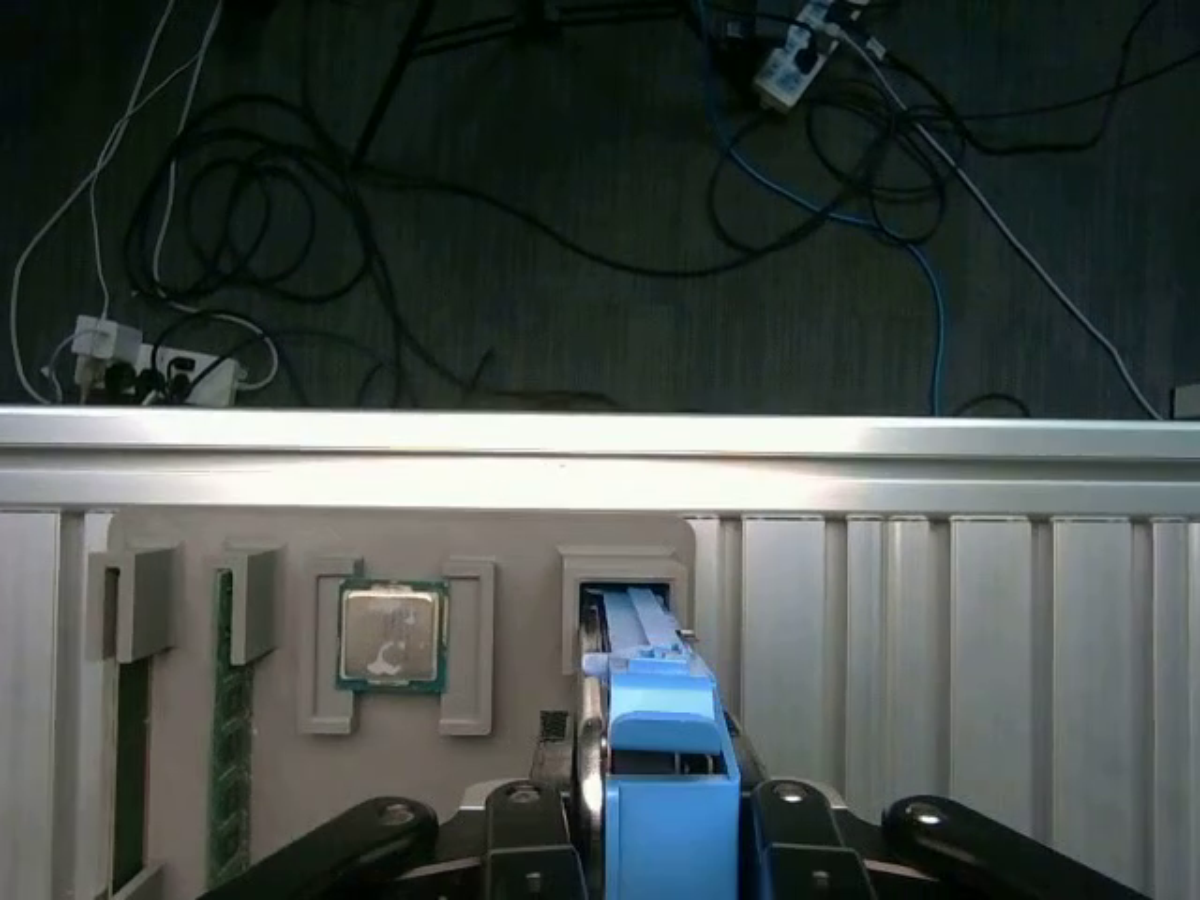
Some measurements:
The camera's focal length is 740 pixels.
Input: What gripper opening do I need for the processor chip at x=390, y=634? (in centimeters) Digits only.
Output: 3.6
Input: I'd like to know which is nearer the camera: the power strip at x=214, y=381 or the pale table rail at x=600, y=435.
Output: pale table rail
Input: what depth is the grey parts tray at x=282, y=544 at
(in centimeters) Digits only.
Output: 25.8
